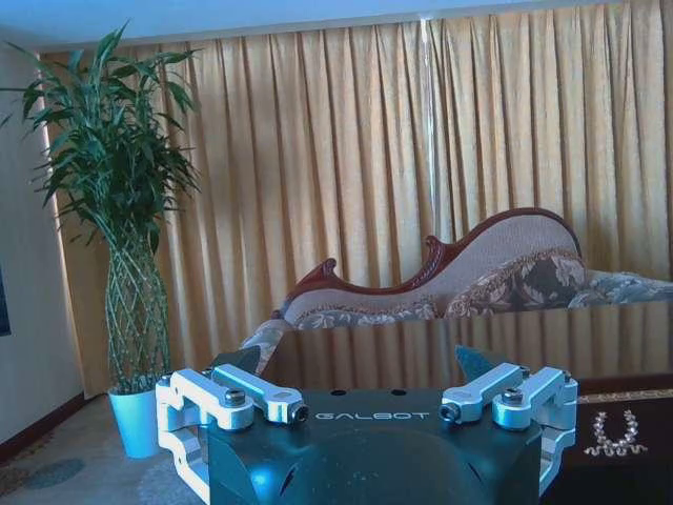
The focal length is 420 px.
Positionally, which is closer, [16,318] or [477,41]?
[16,318]

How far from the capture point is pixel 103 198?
1.986 meters

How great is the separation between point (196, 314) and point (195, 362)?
0.323m

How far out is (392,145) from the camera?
2.735m

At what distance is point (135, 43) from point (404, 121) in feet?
5.833

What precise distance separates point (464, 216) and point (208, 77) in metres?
1.935

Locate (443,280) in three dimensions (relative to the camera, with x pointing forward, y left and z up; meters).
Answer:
(2.233, -0.564, -0.119)

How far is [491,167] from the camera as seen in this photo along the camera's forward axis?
9.141 feet

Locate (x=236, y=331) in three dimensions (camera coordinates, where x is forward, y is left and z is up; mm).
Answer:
(2849, 705, -507)

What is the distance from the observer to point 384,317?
2.036 metres

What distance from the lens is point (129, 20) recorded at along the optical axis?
2128 mm

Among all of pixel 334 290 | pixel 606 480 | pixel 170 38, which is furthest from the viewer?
pixel 170 38

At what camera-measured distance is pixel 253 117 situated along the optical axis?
273.1cm

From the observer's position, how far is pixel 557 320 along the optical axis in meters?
0.954

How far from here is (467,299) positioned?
2.001 meters

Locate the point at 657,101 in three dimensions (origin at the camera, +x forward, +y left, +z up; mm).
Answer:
(2724, -2116, 1040)

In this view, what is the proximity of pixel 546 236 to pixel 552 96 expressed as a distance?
3.789 ft

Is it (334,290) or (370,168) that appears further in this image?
(370,168)

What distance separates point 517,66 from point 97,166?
260.1 centimetres

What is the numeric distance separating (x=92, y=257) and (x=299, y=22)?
6.689ft

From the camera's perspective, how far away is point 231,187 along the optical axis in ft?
9.083

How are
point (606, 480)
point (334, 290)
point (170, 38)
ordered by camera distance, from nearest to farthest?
point (606, 480), point (334, 290), point (170, 38)
